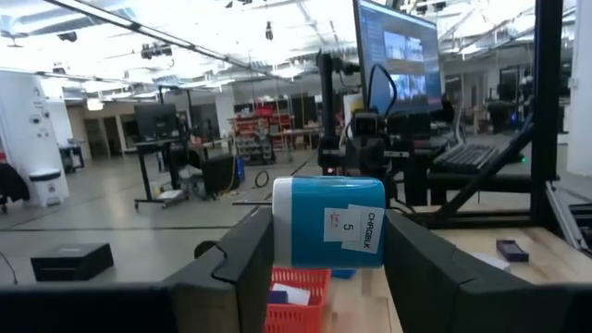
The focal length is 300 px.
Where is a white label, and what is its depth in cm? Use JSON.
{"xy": [368, 214], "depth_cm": 9.9}
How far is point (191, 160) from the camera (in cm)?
363.5
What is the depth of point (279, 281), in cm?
47.3
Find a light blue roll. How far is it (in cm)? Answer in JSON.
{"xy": [327, 208], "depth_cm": 10.0}
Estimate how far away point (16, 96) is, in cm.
327.7
